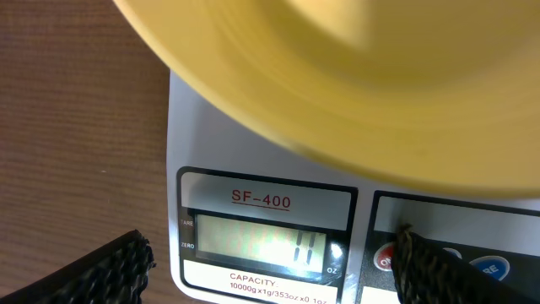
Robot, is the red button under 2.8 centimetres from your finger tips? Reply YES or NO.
NO.
